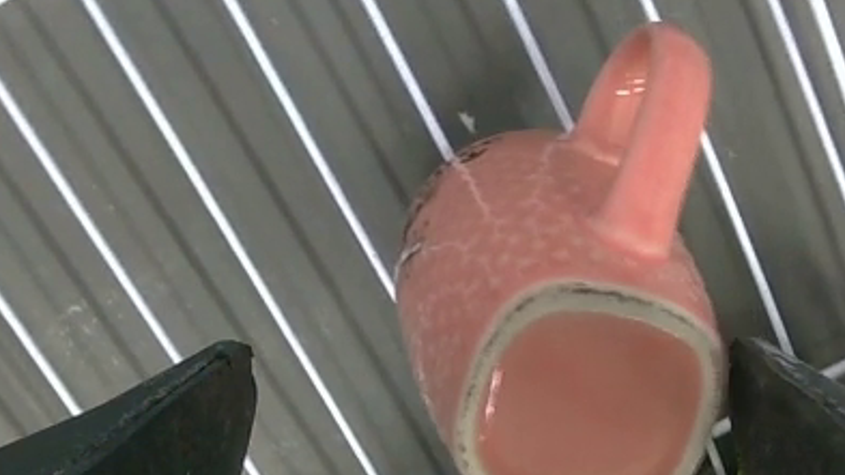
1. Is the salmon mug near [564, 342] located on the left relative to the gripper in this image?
nope
